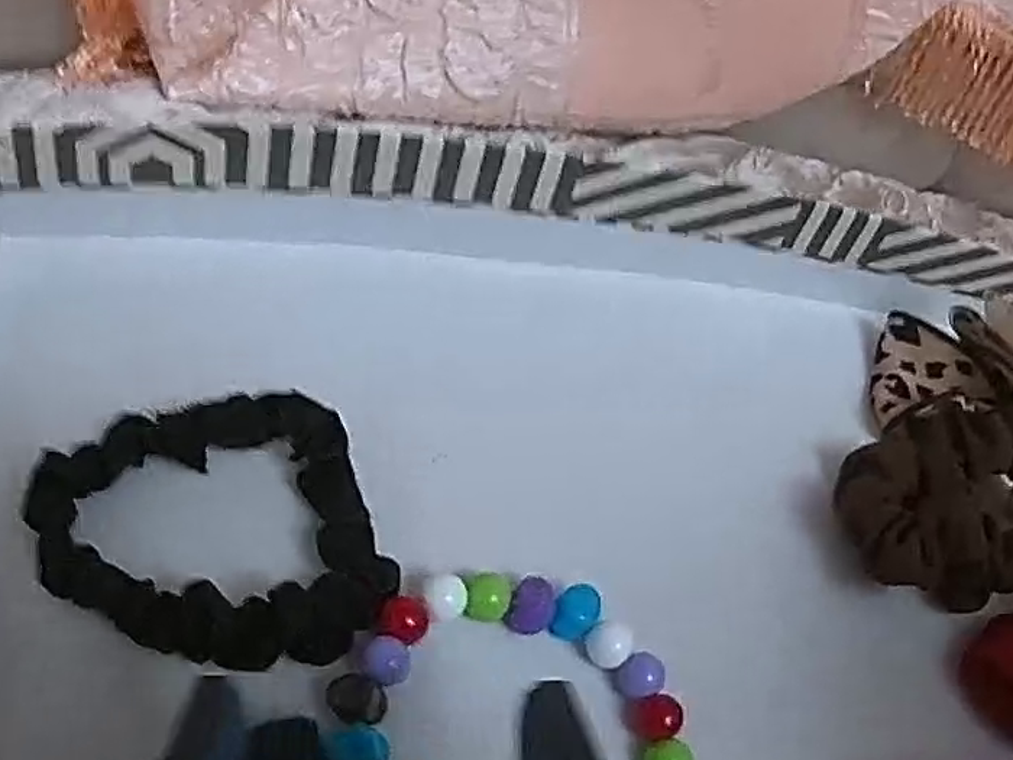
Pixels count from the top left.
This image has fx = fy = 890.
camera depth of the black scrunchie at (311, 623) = 158 mm
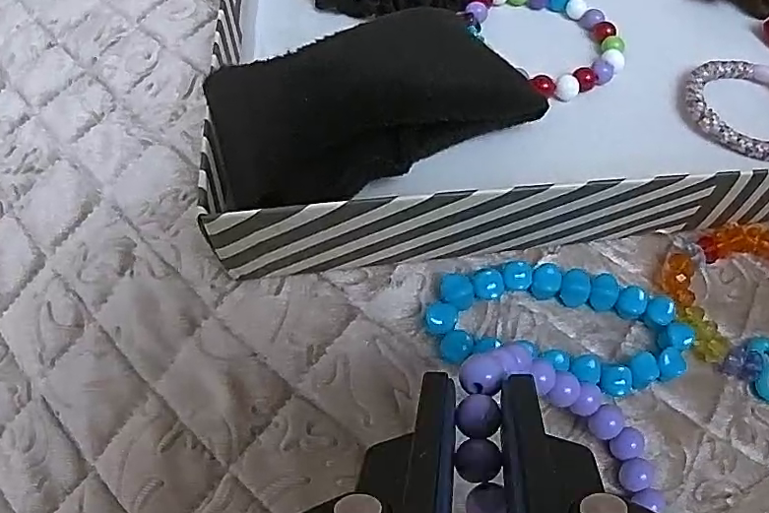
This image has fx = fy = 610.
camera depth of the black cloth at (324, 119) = 157 mm
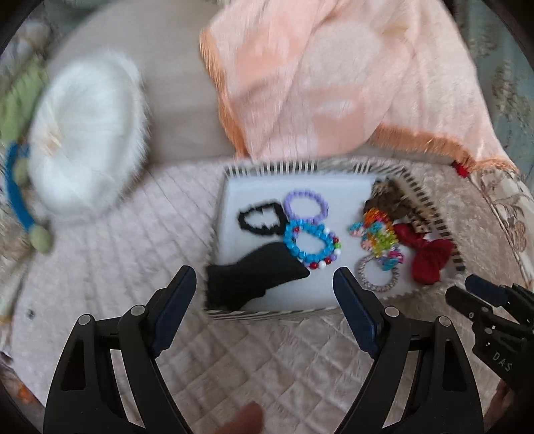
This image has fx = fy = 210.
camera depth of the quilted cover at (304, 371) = 156 mm
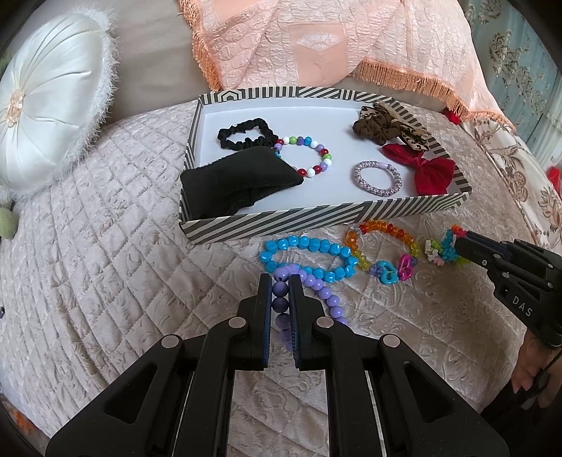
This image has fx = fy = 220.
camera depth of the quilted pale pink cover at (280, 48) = 287 mm
